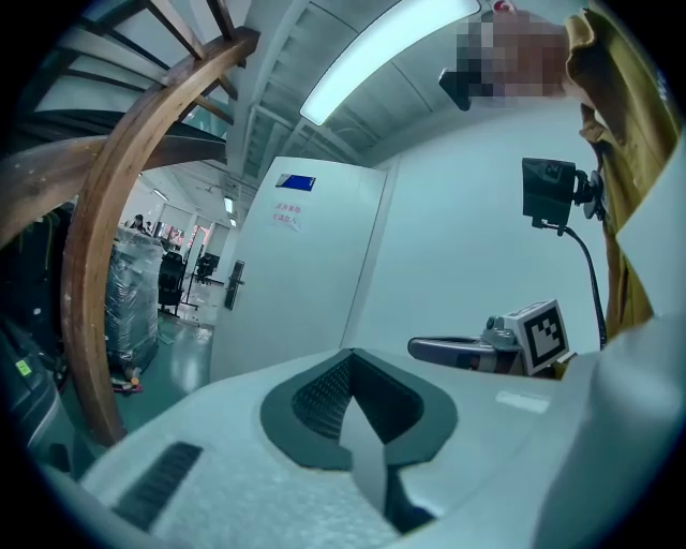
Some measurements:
What's the distance to the spot at (248,176) from the camera position in metres?
1.96

please estimate depth for the lock plate @ (232,284)
[metres]
0.95

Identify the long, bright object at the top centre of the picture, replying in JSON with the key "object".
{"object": "ceiling light"}

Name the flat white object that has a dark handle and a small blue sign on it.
It is a door.

Guess how far the spot at (422,216) is from the lens. [metres]
0.70

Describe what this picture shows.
A fisheye view from a gripper shows a white room with an open door, a curved wooden structure on the left, a person in a mustard-coloured top on the right, and a cube with a black-and-white marker near the gripper.

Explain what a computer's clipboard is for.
A clipboard temporarily holds copied or cut data so that it can be pasted somewhere else.

Give me the range from the camera to the spot at (318,189). [metres]
0.99

